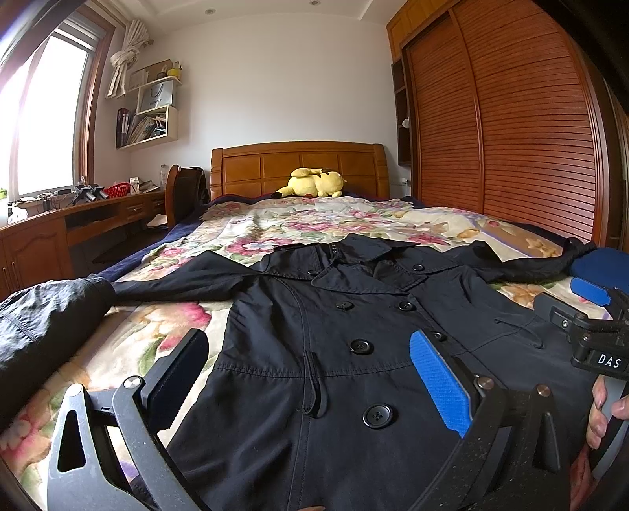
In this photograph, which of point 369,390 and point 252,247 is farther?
point 252,247

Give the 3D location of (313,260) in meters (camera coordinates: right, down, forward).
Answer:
(0.011, -0.008, 0.505)

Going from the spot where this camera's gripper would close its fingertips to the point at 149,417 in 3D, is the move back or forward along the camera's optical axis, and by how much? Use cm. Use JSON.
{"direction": "back", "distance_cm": 7.7}

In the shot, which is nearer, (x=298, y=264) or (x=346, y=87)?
(x=298, y=264)

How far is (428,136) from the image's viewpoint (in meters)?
1.33

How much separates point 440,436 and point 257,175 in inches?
73.32

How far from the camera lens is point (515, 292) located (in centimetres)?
33.0

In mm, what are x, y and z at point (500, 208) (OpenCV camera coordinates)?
(871, -250, 818)

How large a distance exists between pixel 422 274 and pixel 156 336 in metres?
0.46

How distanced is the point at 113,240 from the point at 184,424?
147.4 centimetres

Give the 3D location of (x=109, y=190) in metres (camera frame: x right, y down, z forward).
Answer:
(-1.355, -0.504, 1.186)

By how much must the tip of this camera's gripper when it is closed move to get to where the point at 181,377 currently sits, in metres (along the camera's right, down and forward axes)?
(-0.050, 0.011, -0.050)

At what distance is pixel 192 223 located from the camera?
1.18 meters

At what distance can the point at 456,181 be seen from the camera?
1133 mm

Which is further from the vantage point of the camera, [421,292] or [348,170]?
[348,170]

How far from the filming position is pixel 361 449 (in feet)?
0.43

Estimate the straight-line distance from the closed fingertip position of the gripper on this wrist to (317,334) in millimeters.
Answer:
155

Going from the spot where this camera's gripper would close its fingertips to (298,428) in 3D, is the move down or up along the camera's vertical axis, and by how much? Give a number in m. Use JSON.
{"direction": "down", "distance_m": 0.090}

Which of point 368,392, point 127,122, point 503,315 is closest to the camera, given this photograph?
point 368,392

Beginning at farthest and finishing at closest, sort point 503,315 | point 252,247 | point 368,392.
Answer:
point 252,247, point 503,315, point 368,392

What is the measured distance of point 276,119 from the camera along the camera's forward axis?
5.604ft

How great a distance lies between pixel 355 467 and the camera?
0.381 ft

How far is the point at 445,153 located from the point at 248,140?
1.46 meters

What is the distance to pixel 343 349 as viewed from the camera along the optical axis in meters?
0.24

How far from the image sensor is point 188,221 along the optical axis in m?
1.19

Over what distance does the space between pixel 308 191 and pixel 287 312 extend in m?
1.36

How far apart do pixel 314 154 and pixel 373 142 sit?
1.793ft
